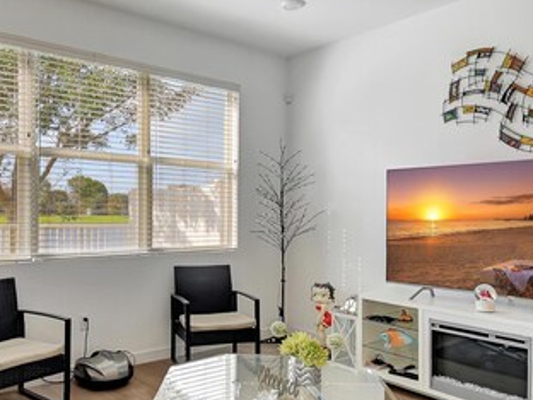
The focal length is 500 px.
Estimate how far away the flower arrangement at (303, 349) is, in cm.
226.8
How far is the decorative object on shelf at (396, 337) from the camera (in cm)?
355.1
